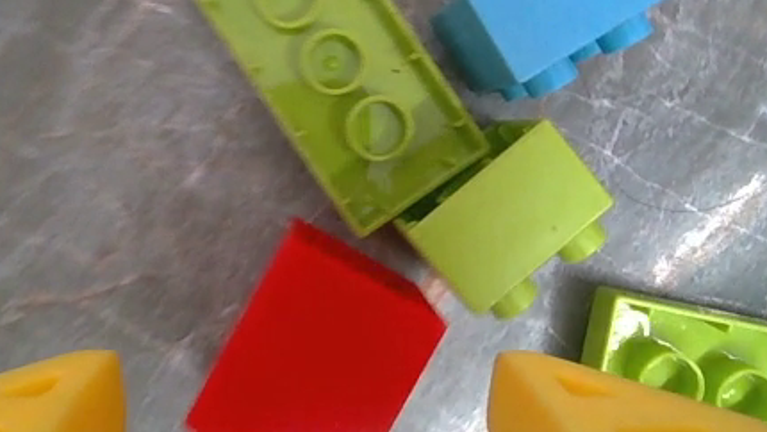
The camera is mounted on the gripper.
**Question:** Suppose someone at the camera is told the light blue brick at (573, 0) is rightward of the small red lego at (334, 340). Were they told the truth?
**Answer:** yes

**Question:** Which is safer from a crop that removes the bottom part of the photo, the small red lego at (334, 340) or the light blue brick at (573, 0)?
**Answer:** the light blue brick

**Question:** After a 90-degree counterclockwise rotation of the image, is the light blue brick at (573, 0) positioned below or above the small red lego at (334, 340)?
**Answer:** above

